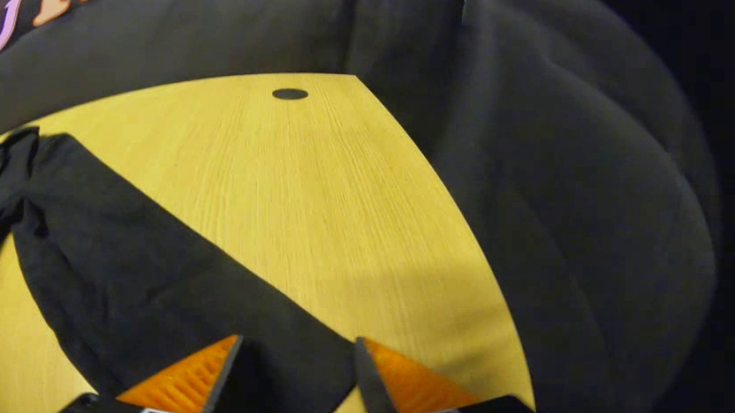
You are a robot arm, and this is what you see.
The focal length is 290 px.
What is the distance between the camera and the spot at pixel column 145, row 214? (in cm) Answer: 19.8 cm
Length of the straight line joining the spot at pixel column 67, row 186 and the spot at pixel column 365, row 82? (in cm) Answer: 61.5 cm
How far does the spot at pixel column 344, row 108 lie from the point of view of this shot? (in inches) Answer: 17.3 in
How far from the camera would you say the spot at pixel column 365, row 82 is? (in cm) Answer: 62.9 cm
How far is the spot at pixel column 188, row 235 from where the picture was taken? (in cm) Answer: 19.4 cm
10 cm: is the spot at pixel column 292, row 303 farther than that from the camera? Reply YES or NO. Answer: YES
